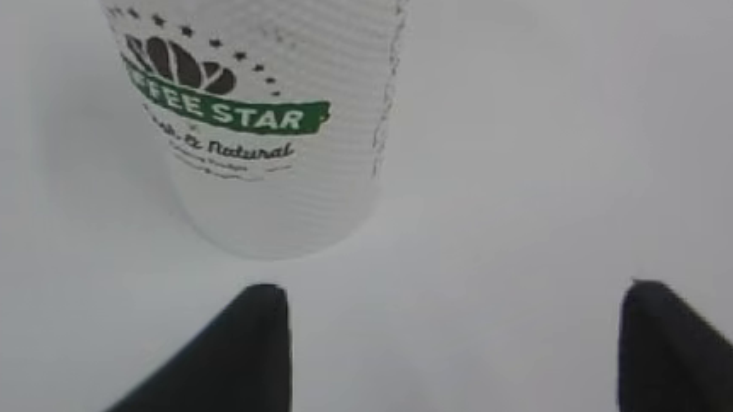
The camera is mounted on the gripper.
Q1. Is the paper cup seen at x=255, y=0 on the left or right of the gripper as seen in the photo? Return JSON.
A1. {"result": "left"}

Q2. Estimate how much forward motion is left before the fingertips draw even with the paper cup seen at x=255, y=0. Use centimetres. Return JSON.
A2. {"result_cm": 5.4}

